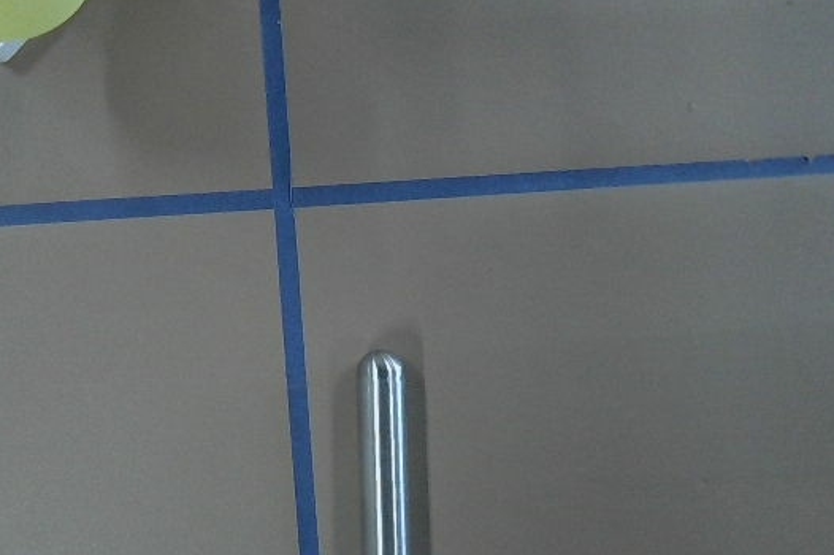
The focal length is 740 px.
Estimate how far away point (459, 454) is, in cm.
37.2
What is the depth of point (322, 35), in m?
0.355
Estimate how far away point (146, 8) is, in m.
0.350
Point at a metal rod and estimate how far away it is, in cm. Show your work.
Pixel: (382, 379)
Edge pixels: (363, 531), (405, 530)
Size in the image = sqrt((405 - 363)**2 + (531 - 530)**2) = 42 px
True size ~ 2.1 cm
Distance from the camera = focal length * true size / size in the image = 740 * 2.1 / 42 = 37.0 cm
